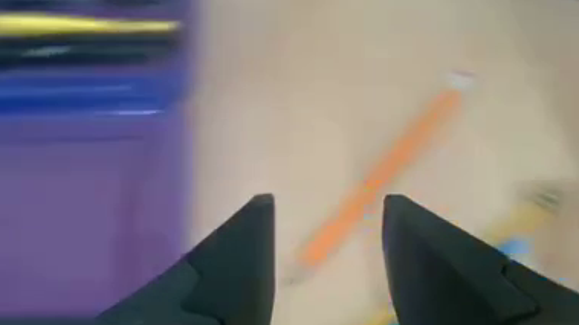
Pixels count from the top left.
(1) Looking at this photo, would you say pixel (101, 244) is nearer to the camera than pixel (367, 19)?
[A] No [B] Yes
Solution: B
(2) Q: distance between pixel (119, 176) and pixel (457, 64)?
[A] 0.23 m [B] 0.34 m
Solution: A
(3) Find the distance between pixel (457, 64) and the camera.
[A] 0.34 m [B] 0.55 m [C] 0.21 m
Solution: A
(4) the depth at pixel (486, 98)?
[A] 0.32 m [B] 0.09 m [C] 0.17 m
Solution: A
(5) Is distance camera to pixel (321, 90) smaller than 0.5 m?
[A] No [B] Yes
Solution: B
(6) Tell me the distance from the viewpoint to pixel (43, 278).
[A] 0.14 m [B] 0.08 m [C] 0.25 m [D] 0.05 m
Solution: C
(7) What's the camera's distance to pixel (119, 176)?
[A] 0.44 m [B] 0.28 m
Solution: B
